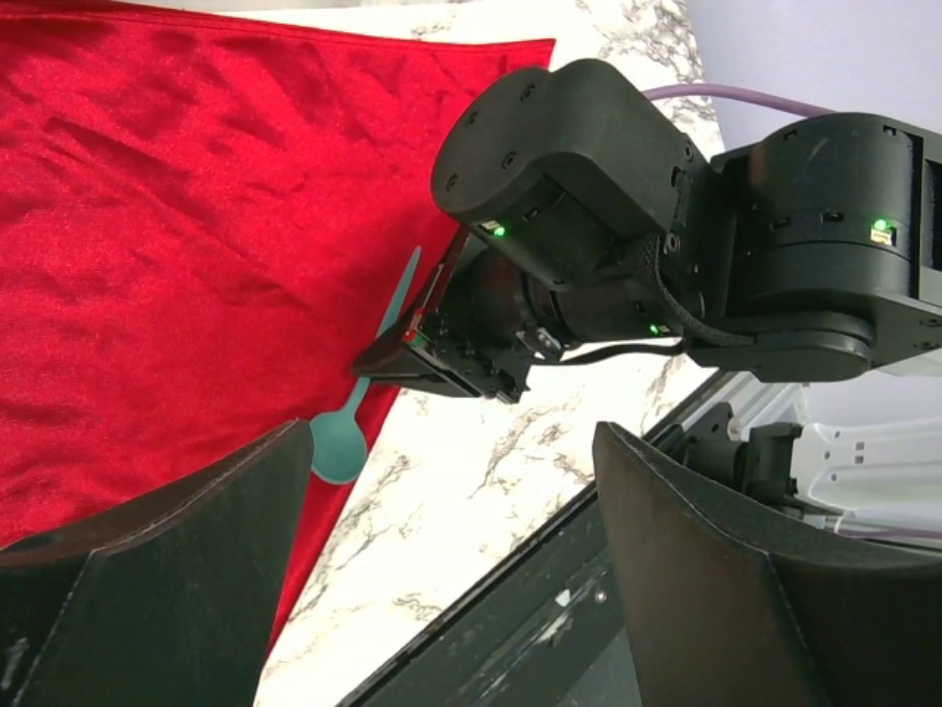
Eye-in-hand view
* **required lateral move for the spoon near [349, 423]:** left
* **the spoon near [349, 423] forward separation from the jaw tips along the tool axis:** 12.2cm
